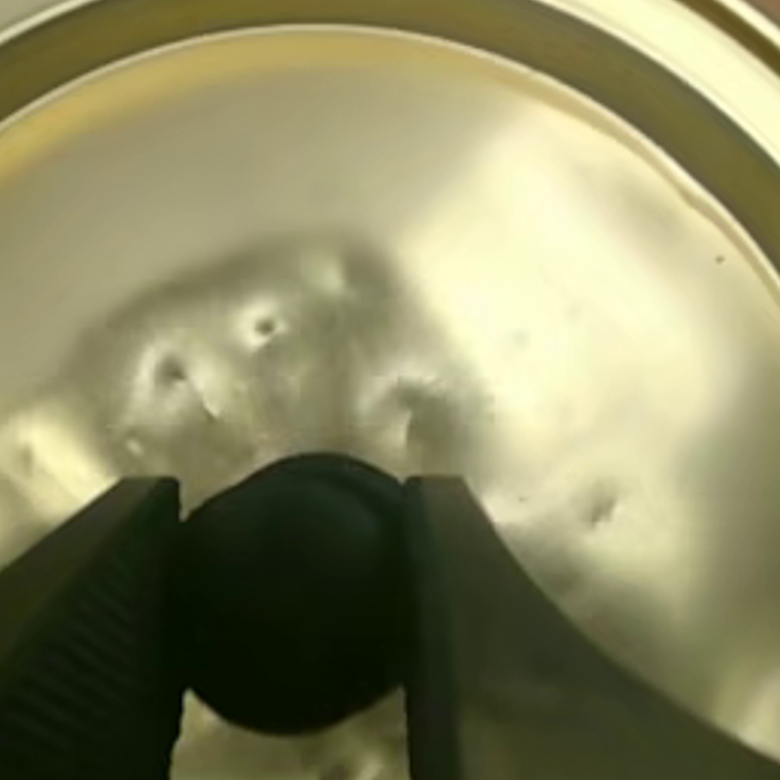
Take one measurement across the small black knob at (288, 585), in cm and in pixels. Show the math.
Actual size: about 2.7 cm
Endpoints: (288, 459), (288, 732)
Size in pixels = 732 - 459 = 273 px
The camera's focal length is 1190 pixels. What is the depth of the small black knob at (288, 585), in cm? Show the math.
Distance = focal length * actual size / size in pixels = 1190 * 2.7 / 273 = 11.8 cm
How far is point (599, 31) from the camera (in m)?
0.15
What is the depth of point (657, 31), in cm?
14.5
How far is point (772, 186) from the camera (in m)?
0.14
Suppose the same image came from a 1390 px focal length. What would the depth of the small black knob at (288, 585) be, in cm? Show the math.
Distance = focal length * actual size / size in pixels = 1390 * 2.7 / 273 = 13.7 cm
